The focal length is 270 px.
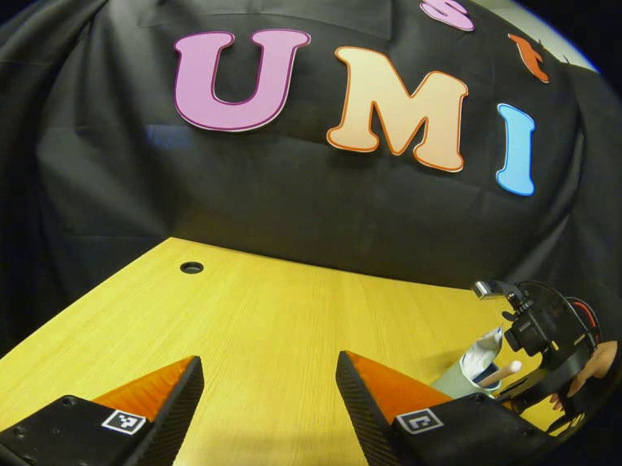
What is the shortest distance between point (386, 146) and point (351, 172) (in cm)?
11.1

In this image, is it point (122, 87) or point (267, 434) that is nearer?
point (267, 434)

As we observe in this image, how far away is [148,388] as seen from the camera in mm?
82

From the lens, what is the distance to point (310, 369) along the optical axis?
1.109 feet

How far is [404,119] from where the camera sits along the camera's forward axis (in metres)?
0.540

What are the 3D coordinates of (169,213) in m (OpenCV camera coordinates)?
(-0.380, -0.064, 0.635)

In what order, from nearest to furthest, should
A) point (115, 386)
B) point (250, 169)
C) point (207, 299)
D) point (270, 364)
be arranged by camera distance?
1. point (115, 386)
2. point (270, 364)
3. point (207, 299)
4. point (250, 169)

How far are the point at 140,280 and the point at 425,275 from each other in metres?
0.735

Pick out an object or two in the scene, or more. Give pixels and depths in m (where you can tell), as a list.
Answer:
- yellow wooden table [256,315]: 0.439 m
- cup [454,379]

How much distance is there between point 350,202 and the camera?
627 mm

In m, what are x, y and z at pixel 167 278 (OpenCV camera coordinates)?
(-0.297, 0.107, 0.479)

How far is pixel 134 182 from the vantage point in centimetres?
58.7

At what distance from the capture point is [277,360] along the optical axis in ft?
1.119

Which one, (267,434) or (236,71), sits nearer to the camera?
(267,434)

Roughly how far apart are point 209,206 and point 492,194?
776 millimetres

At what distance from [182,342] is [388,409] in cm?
34.4

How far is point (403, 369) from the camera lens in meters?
0.366

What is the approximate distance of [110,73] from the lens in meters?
0.434
